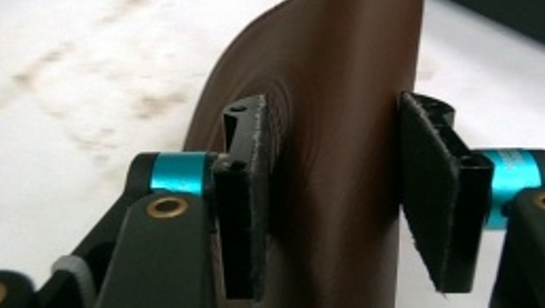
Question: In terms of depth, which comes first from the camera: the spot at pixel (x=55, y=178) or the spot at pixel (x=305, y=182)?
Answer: The spot at pixel (x=305, y=182).

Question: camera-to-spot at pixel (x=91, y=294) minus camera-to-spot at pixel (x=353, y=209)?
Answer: Approx. -2.0 cm.

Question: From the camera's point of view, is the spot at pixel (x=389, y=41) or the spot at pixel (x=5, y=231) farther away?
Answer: The spot at pixel (x=5, y=231).

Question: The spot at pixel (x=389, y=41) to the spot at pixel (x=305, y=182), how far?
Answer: Approx. 3.9 cm.

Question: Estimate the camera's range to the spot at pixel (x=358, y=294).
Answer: Approx. 8.7 cm.

